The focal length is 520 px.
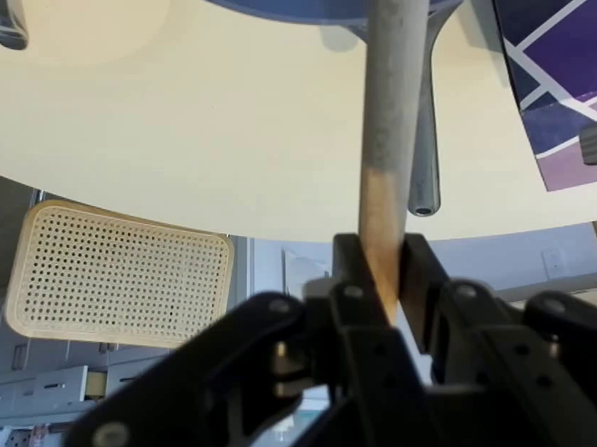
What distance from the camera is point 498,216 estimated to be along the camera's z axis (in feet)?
2.441

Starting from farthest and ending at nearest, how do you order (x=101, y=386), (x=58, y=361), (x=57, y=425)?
(x=57, y=425) > (x=58, y=361) > (x=101, y=386)

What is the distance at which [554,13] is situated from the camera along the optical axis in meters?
0.297

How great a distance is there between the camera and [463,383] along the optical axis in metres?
0.110

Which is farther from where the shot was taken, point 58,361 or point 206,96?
point 58,361

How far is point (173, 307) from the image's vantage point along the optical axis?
3.714 feet

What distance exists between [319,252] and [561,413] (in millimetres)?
2384

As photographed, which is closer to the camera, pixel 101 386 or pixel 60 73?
pixel 60 73

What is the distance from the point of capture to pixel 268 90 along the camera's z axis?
1.508ft

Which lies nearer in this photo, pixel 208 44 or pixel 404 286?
pixel 404 286

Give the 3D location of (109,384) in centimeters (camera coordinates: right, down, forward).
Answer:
(-86.8, 74.1, 239.6)

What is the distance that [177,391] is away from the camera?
93mm

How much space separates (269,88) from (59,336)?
77.6 cm

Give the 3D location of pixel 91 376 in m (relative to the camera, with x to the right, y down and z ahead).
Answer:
(-0.961, 0.709, 2.421)

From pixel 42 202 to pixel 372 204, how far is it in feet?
3.419

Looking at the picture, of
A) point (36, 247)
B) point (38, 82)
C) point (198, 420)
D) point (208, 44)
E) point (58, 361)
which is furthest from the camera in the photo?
point (58, 361)

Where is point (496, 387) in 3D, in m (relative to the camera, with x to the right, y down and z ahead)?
(0.035, 0.029, 0.093)

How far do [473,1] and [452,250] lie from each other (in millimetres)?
1941

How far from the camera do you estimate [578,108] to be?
0.285 m

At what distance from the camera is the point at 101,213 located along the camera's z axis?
1.087 meters

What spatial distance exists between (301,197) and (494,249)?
5.389 ft

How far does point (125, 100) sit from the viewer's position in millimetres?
464

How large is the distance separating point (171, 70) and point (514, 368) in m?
0.396
